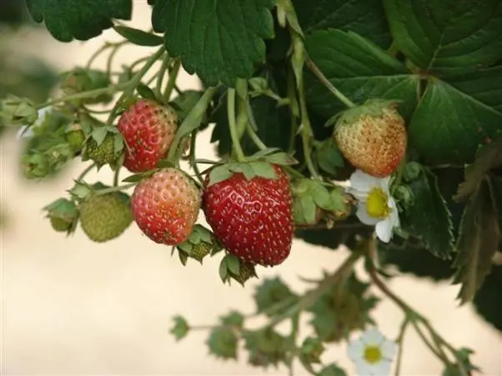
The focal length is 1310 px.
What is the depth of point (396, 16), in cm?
49.1
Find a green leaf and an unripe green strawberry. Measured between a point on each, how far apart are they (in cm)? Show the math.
Green leaf: at (477, 242), depth ≈ 53.8 cm
Unripe green strawberry: at (372, 137), depth ≈ 47.3 cm
Difference across the image ≈ 6.4 cm
Depth difference = 53.8 − 47.3 = 6.5 cm
Total distance = √(difference across the image² + depth difference²) = √(6.4² + 6.5²) = 9.1 cm
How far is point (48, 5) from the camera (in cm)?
50.2
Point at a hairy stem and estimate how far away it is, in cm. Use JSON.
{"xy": [135, 82], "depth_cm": 48.5}
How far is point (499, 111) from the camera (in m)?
0.507
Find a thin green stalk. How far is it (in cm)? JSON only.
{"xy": [307, 134], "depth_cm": 50.1}
